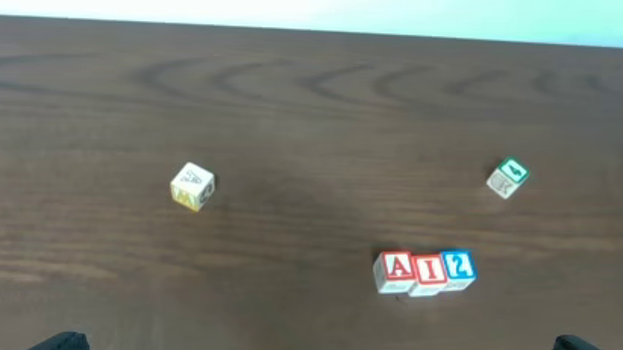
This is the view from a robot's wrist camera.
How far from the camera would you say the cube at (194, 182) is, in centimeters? 47.0 centimeters.
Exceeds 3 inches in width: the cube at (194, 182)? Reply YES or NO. NO.
